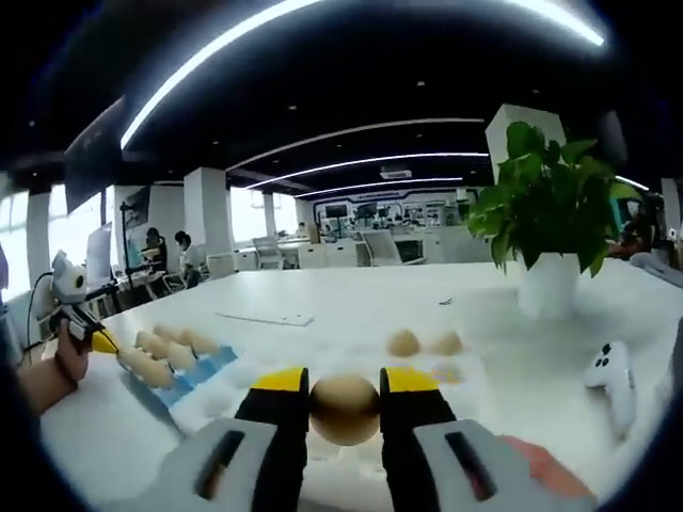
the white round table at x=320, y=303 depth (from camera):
22.0 inches
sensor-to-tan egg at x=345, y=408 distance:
3.4 inches
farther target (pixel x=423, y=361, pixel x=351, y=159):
pixel x=351, y=159
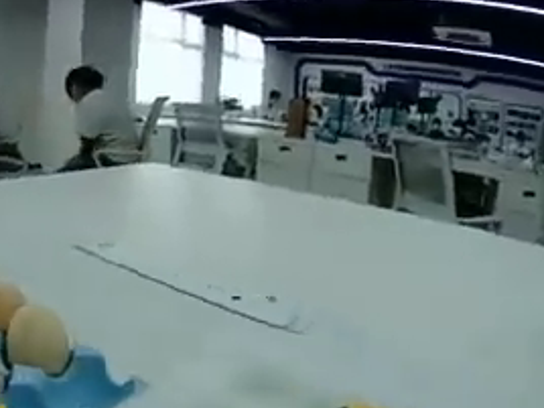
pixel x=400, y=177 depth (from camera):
86.8 inches
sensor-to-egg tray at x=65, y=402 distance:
7.4 inches
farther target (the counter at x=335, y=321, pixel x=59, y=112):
pixel x=59, y=112
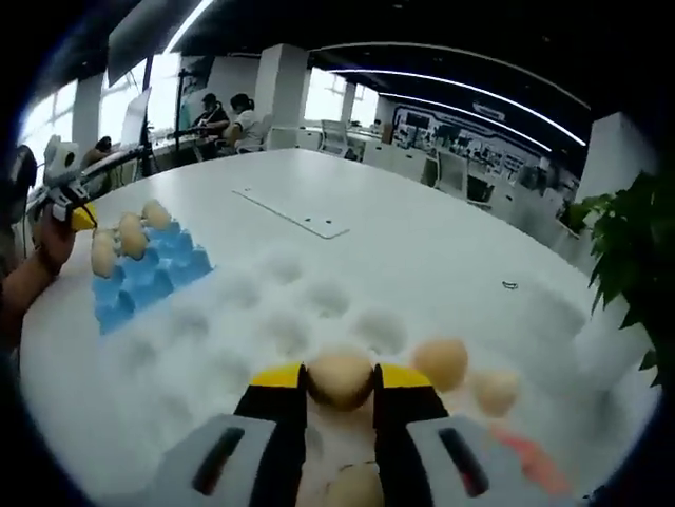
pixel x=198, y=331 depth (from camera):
5.2 inches
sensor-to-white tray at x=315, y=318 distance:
6.5 inches
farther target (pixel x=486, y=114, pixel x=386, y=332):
pixel x=486, y=114
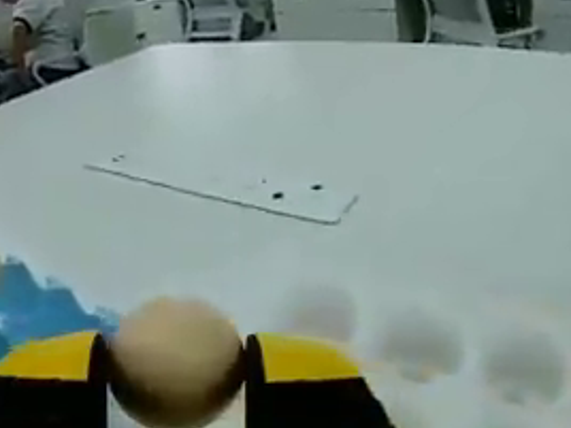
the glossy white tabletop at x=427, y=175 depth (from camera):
15.0 inches
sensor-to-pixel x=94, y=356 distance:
4.0 inches
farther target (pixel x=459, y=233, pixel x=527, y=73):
pixel x=527, y=73
